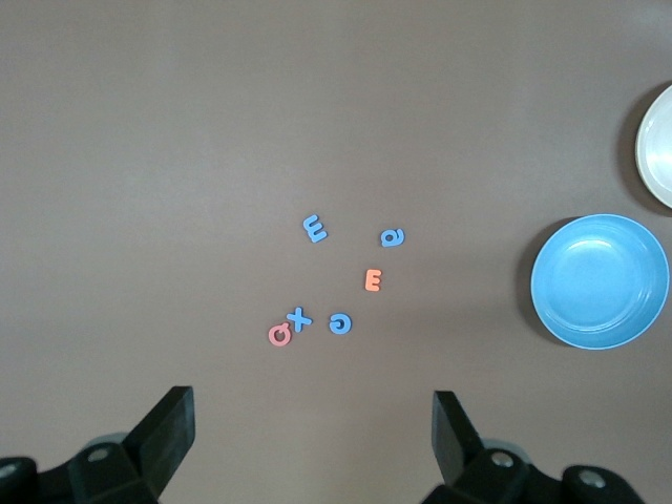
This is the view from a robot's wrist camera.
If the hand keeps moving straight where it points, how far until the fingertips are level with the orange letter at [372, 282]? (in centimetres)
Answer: ~44.0 centimetres.
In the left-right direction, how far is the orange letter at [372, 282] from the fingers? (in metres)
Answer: Right by 0.058 metres.
